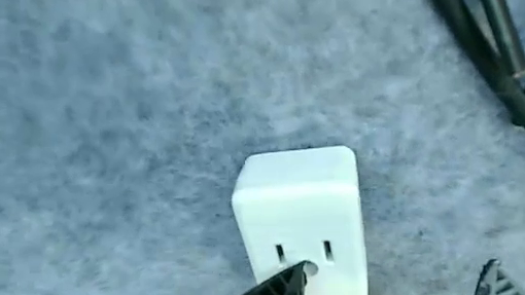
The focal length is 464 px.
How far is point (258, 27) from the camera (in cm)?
12.0
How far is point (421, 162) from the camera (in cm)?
14.6
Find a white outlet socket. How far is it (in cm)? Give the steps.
Position in the image: (301, 232)
Opposite edges: (246, 250), (363, 237)
Apparent span = sqrt((363 - 246)**2 + (250 - 237)**2) = 118 px
Physical span ~ 3.4 cm
Distance = focal length * physical span / apparent span = 464 * 3.4 / 118 = 13.4 cm
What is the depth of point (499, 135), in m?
0.143
